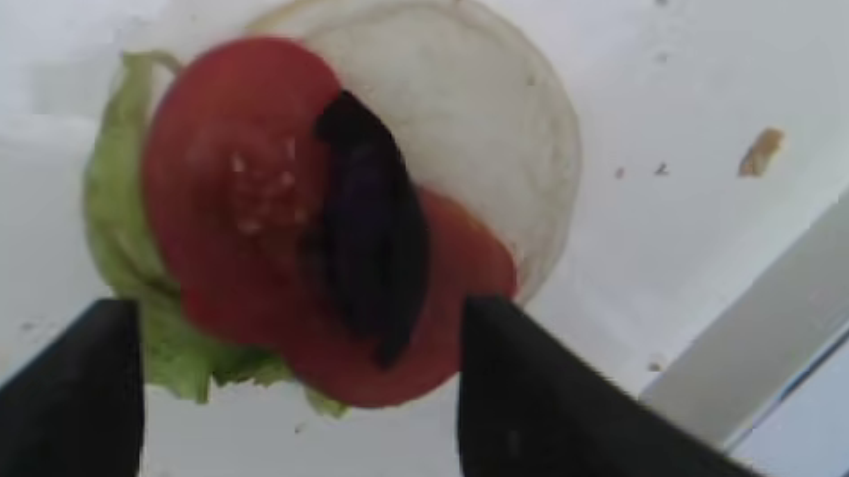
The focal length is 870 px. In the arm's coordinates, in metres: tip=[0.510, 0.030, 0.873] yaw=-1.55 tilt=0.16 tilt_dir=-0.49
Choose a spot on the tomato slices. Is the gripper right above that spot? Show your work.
Tomato slices: at (233, 192)
Going straight down, the gripper lands at: (276, 228)
Gap right in the picture ≈ -0.009 m
Gap up in the picture ≈ 0.008 m
Picture right, in the arm's axes = (cos(yaw), sin(yaw)) = (cos(-1.55), sin(-1.55)) = (0.021, -1.000)
Picture up, in the arm's axes = (-sin(yaw), cos(yaw)) = (1.000, 0.021)
Move = gap right * picture right + gap up * picture up = -0.009 * (0.021, -1.000) + 0.008 * (1.000, 0.021) = (0.008, 0.009) m
New position = tip + move = (0.510, 0.030) + (0.008, 0.009) = (0.518, 0.039) m
Distance to move = sqrt(0.008^2 + 0.009^2) = 0.012 m
Lined up (within 0.02 m)? 0.012 < 0.02, so yes
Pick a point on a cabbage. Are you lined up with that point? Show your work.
Cabbage: at (367, 227)
Going straight down, the gripper lands at: (276, 228)
Gap right in the picture ≈ 0.017 m
Gap up in the picture ≈ 0.003 m
Picture right, in the arm's axes = (cos(yaw), sin(yaw)) = (cos(-1.55), sin(-1.55)) = (0.021, -1.000)
Picture up, in the arm's axes = (-sin(yaw), cos(yaw)) = (1.000, 0.021)
Move = gap right * picture right + gap up * picture up = 0.017 * (0.021, -1.000) + 0.003 * (1.000, 0.021) = (0.003, -0.017) m
New position = tip + move = (0.510, 0.030) + (0.003, -0.017) = (0.513, 0.013) m
Distance to move = sqrt(0.003^2 + (-0.017)^2) = 0.017 m
Lined up (within 0.02 m)? 0.017 < 0.02, so yes
